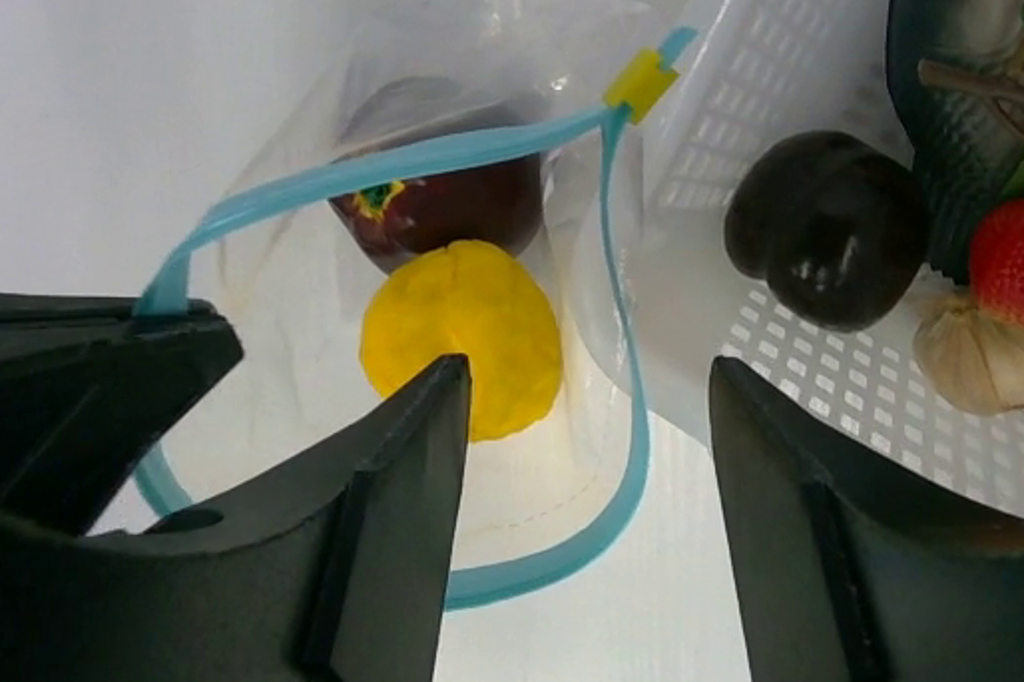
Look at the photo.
**Which direction, left or right, must x grow across the image so that the dark plum located at (827, 228) gets a smaller x than the garlic bulb located at (987, 355)?**
right

**Excluding the object nearer the right edge of the view, which one remains, the maroon fruit located at (451, 206) or the dark plum located at (827, 228)?**
the maroon fruit

**To widen the gap between the garlic bulb located at (987, 355) and the maroon fruit located at (451, 206), which way in the picture should the garlic bulb located at (987, 355) be slid, right or left?**
right

